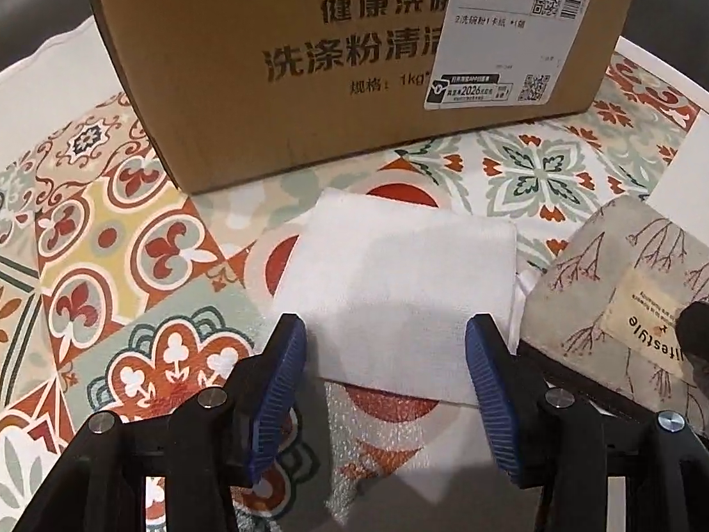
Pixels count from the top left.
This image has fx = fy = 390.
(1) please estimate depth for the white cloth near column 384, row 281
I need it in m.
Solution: Maybe 0.136 m.
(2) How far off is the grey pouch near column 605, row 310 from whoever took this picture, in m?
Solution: I'd say 0.113 m.
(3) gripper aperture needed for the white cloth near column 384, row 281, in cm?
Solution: About 8.1 cm, judging by the image.
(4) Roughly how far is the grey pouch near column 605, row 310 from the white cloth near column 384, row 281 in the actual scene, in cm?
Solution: About 7.6 cm.
